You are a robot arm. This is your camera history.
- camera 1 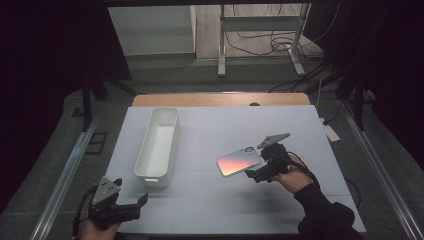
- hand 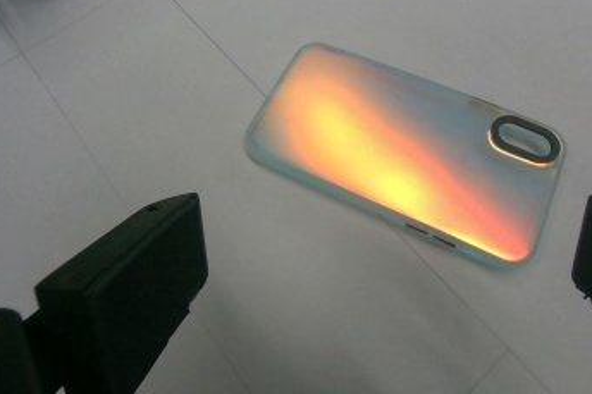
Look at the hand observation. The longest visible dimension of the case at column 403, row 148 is 15 centimeters.
